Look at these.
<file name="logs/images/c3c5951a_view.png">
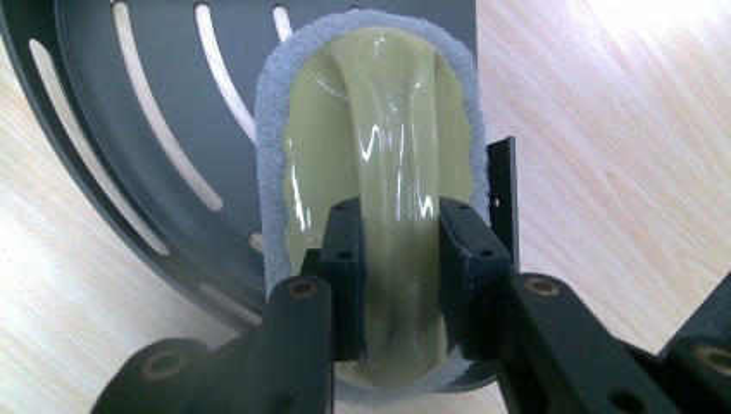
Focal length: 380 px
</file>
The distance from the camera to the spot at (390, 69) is 3.5 inches.
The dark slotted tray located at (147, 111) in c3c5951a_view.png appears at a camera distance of 7.6 inches.
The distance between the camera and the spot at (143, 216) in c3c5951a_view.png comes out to 7.6 inches.
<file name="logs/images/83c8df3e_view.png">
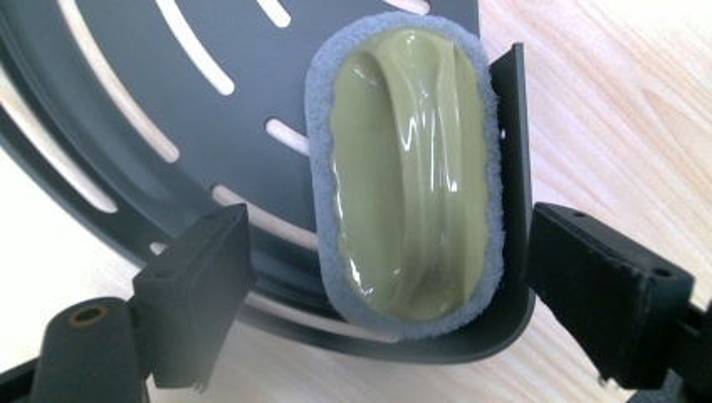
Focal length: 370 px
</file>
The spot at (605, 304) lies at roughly 2.8 inches from the camera.
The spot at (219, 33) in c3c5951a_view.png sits 7.8 inches from the camera.
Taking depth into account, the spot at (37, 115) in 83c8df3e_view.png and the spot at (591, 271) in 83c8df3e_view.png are 8.6 inches apart.
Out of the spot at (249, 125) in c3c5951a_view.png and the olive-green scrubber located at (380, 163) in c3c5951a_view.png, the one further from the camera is the spot at (249, 125) in c3c5951a_view.png.
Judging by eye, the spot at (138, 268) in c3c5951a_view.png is 7.7 inches from the camera.
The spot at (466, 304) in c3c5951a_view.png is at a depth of 3.1 inches.
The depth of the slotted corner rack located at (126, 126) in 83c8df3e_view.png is 6.6 inches.
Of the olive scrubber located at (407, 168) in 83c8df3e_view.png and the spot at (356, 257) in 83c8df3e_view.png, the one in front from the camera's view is the olive scrubber located at (407, 168) in 83c8df3e_view.png.
